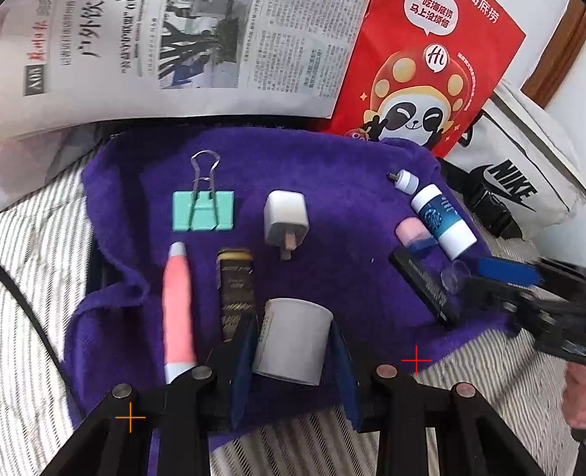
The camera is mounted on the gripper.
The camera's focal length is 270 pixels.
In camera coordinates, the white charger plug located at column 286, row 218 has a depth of 17 cm.
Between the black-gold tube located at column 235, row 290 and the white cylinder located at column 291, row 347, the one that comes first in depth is the white cylinder.
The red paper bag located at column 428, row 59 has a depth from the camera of 21 cm.
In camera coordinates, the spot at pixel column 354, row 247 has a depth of 21 cm.
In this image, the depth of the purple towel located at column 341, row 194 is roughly 25 cm.
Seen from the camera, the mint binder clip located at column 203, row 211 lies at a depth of 18 cm.
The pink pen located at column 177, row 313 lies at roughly 13 cm from the camera.
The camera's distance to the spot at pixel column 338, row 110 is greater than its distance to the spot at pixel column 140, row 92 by 11 cm.
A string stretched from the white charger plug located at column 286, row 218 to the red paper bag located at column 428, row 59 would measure 23 cm.
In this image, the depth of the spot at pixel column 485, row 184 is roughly 34 cm.
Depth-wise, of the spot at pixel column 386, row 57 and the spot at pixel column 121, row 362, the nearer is the spot at pixel column 121, row 362.
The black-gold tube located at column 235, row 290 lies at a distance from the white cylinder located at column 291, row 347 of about 7 cm.
